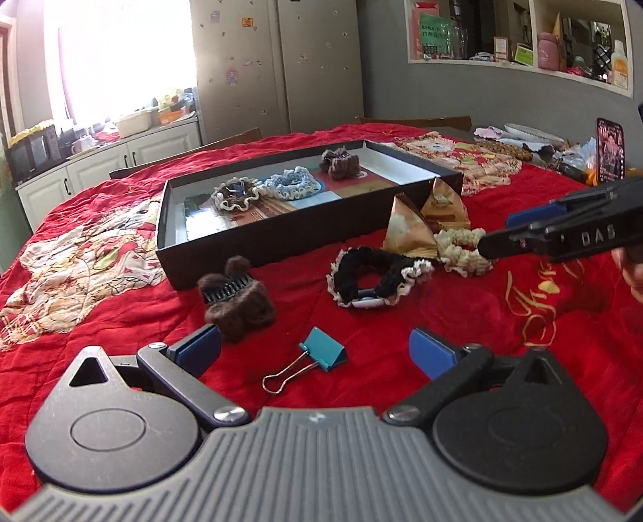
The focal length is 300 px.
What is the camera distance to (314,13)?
1.20 m

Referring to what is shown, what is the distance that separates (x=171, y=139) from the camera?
5.086 ft

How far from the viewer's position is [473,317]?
0.579 feet

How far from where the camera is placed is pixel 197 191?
0.39 metres

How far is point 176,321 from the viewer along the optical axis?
19.9cm

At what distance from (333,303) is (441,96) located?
1.32m

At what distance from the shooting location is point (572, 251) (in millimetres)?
122

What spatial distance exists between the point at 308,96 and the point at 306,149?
1208 millimetres

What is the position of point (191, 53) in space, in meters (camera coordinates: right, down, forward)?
(-0.613, -0.973, 1.101)

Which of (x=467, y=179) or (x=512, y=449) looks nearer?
(x=512, y=449)

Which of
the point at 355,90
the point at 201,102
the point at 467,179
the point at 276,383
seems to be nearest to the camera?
the point at 276,383

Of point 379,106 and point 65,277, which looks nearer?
point 65,277

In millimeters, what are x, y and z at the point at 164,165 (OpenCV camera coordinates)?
(-344, -202, 587)

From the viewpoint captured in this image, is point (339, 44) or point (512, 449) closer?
point (512, 449)

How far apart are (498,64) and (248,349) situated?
48.74 inches

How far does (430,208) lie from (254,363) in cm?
21.1

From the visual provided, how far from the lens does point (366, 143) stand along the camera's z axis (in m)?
0.47

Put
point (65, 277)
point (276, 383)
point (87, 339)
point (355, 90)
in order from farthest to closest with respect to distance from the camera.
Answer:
1. point (355, 90)
2. point (65, 277)
3. point (87, 339)
4. point (276, 383)

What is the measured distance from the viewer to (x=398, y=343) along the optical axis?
0.553 feet

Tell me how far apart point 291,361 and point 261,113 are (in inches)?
57.90

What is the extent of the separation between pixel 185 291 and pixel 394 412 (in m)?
0.21

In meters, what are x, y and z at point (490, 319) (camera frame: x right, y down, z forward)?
(0.115, 0.043, 0.173)

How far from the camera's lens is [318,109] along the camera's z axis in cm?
149.0
